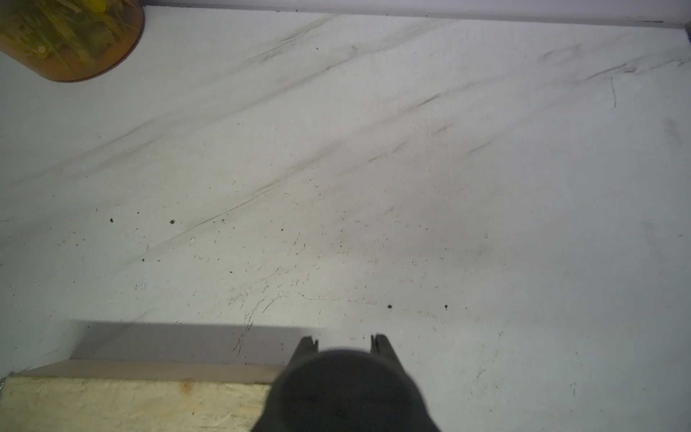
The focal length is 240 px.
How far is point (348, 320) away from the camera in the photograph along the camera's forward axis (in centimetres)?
21.2

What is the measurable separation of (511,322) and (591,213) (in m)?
0.132

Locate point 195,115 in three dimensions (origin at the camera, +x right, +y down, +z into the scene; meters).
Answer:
(-0.162, -0.099, 0.269)

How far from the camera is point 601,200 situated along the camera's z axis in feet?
0.782

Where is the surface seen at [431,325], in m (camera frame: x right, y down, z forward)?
(0.078, 0.093, 0.210)

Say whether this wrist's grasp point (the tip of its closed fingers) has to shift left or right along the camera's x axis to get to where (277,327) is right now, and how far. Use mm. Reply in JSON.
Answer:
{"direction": "left", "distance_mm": 56}

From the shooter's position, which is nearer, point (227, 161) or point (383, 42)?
point (227, 161)

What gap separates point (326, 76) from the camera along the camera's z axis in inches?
11.03

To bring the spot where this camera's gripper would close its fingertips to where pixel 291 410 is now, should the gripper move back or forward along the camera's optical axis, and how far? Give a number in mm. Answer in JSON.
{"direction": "back", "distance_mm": 34}

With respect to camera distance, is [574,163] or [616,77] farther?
[616,77]

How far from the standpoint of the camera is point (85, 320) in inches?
8.40

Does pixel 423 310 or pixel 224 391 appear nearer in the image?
pixel 224 391

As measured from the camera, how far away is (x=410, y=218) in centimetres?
23.5

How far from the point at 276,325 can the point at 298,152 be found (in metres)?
0.158

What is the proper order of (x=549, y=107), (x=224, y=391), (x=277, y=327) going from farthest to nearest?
(x=549, y=107) > (x=277, y=327) > (x=224, y=391)

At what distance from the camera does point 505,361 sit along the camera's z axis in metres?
0.202

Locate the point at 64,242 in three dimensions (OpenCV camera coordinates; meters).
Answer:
(-0.266, 0.029, 0.232)

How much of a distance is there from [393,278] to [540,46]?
1.028 feet

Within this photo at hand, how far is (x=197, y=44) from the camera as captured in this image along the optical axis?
0.967ft

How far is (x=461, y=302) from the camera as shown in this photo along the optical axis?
0.215 meters

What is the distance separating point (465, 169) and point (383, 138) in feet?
0.294

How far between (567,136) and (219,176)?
36.8 centimetres

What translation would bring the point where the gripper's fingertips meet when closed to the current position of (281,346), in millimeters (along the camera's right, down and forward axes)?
(-52, 57, 112)

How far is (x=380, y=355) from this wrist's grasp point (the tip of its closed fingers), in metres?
0.019

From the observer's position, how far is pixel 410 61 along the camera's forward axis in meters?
0.284

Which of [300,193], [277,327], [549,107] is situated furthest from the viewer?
[549,107]

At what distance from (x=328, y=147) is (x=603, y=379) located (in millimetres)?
304
